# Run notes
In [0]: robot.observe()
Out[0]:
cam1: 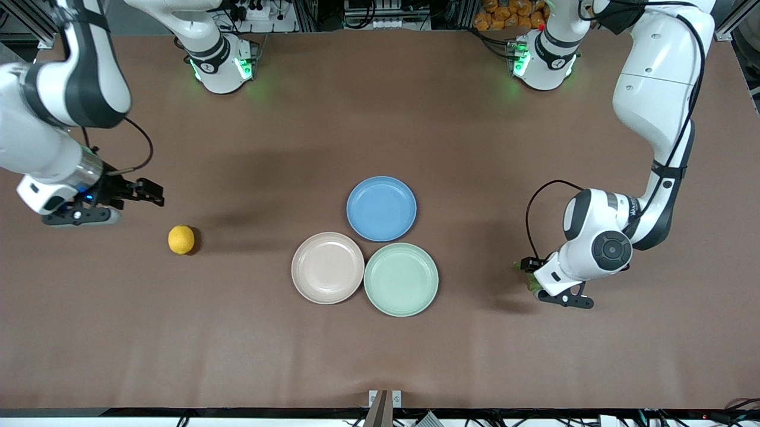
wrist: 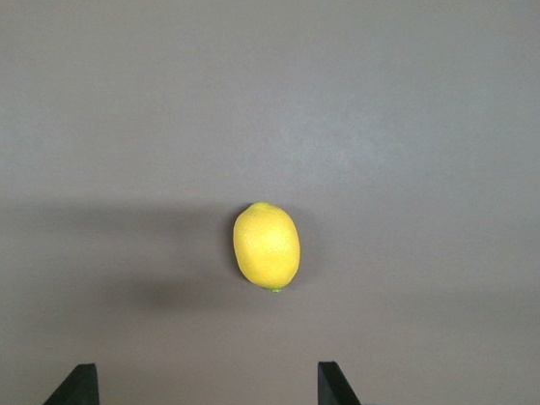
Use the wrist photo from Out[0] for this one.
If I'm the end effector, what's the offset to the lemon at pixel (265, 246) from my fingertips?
Should be 1.7 inches right, 1.0 inches up and 7.3 inches forward.
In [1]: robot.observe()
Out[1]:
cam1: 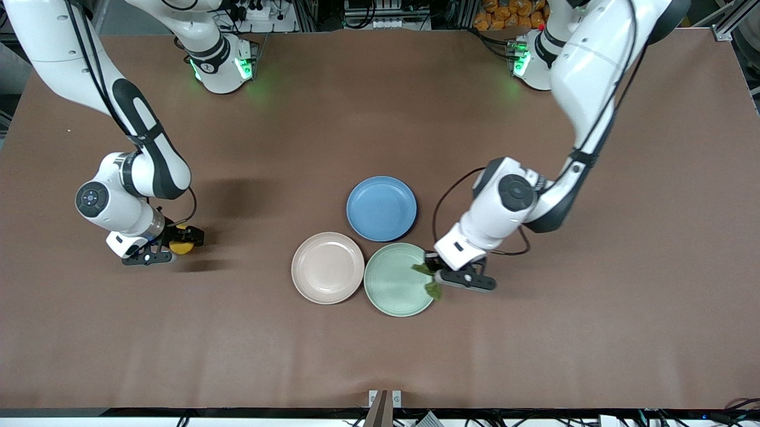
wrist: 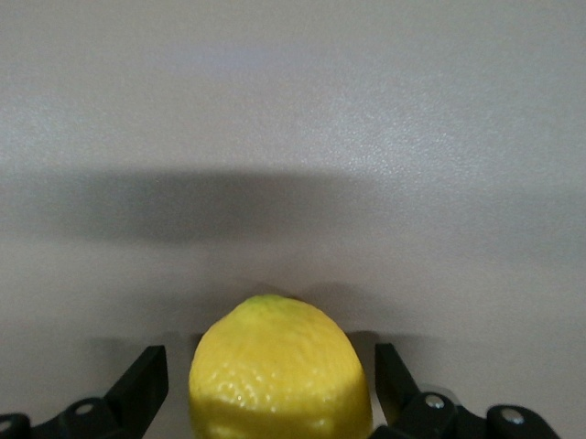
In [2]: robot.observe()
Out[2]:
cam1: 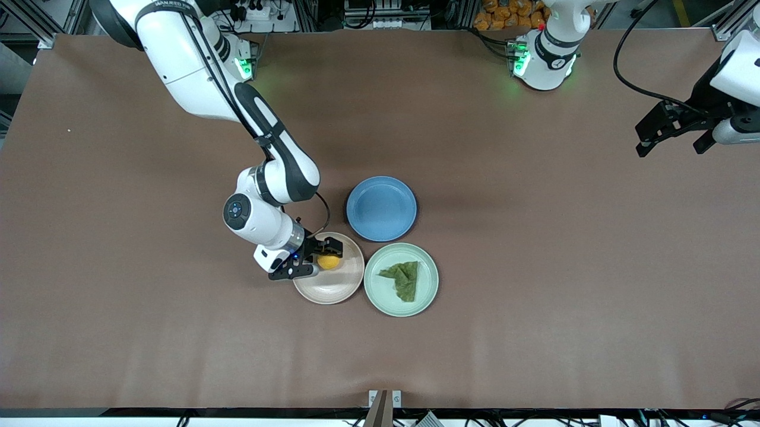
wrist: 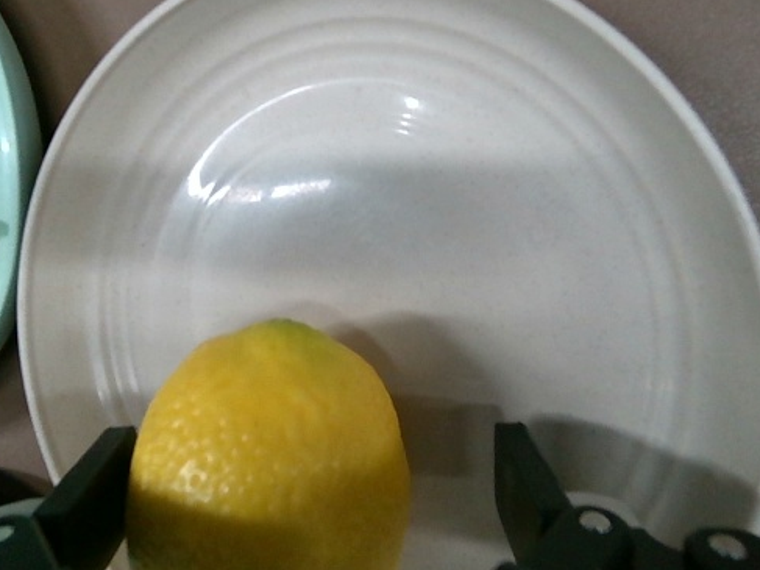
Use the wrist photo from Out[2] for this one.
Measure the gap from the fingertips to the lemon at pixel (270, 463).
I estimate 1.8 inches.
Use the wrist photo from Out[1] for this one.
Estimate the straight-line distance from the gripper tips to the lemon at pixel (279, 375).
I'd put it at 2.3 inches.
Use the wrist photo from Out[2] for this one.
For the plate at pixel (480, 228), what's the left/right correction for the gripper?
I'd say 1.6 inches right.
